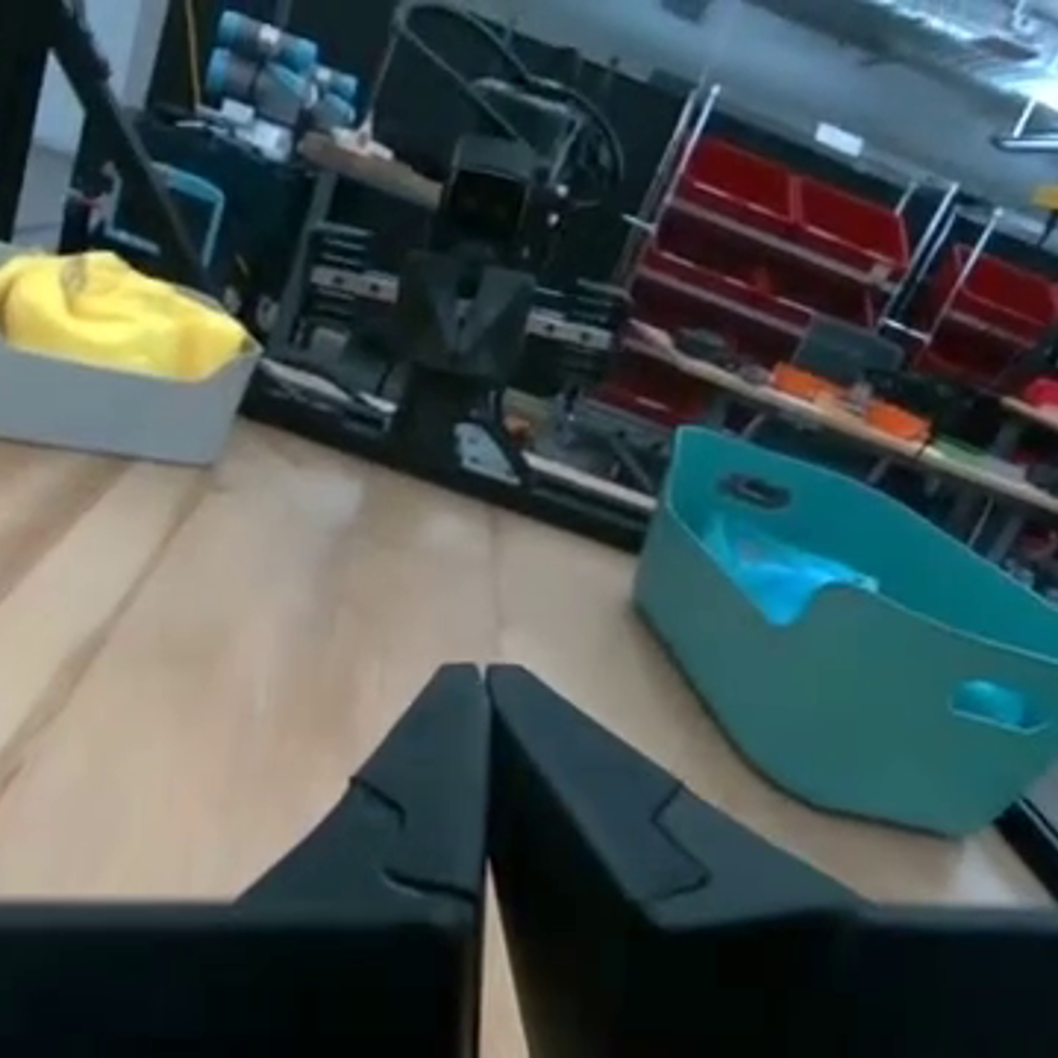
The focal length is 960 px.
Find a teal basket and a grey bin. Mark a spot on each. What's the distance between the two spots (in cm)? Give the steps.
Teal basket: pixel (912, 692), depth ~ 43.8 cm
Grey bin: pixel (13, 395), depth ~ 53.0 cm
Gap across the image ~ 47.6 cm
Depth gap = 53.0 - 43.8 = 9.2 cm
Total distance = sqrt(gap across the image**2 + depth gap**2) = sqrt(47.6**2 + 9.2**2) = 48.5 cm
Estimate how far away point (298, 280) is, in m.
0.545
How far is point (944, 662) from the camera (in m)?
0.427
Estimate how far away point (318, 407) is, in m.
0.723
